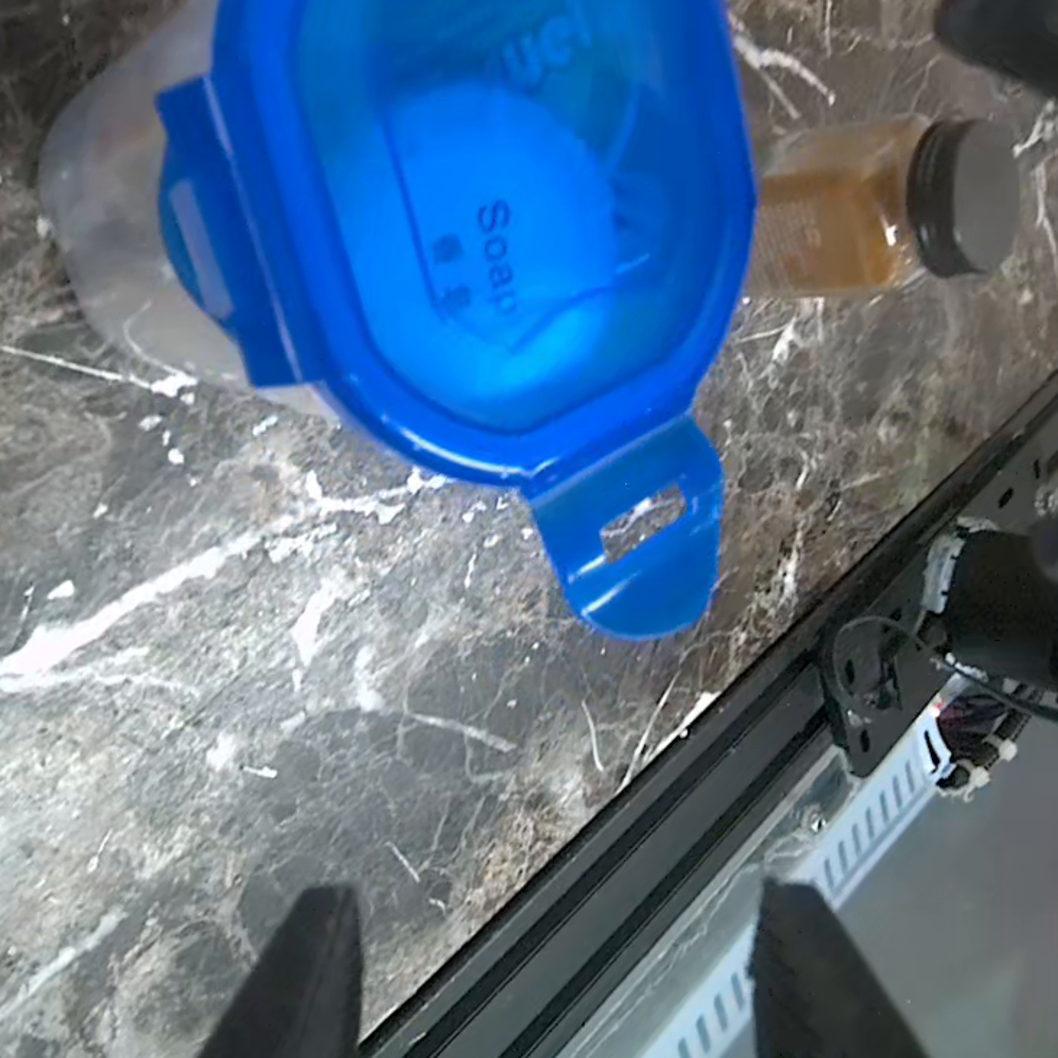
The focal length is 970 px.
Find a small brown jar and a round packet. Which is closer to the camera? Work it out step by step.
Small brown jar: at (877, 214), depth ≈ 28.9 cm
Round packet: at (472, 229), depth ≈ 12.4 cm
Depths: 12.4 < 28.9
Answer: round packet
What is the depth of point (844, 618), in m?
0.421
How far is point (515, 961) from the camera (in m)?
0.325
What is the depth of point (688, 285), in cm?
14.8
